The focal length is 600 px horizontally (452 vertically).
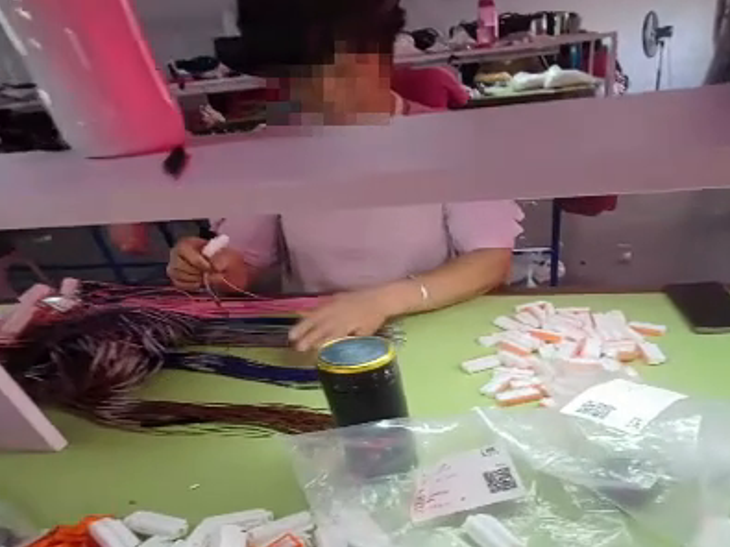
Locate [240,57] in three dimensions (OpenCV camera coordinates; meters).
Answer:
(-0.139, -0.306, 0.817)

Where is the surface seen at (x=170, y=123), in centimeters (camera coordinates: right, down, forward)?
(-12.5, -12.0, 45.2)

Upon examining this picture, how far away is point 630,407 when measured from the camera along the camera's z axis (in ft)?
1.388

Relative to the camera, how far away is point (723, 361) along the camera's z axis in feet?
2.060

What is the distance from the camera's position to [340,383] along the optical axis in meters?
0.451

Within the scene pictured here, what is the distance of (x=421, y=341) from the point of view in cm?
76.7

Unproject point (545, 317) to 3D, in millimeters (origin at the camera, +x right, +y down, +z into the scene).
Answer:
(233, 76, 777)

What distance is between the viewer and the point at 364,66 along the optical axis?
3.085 feet

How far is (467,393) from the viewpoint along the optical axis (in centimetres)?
62.3

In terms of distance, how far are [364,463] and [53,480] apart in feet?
1.166

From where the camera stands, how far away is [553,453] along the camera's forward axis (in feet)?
1.367

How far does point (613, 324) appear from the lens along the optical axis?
28.96 inches

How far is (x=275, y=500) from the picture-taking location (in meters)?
0.493
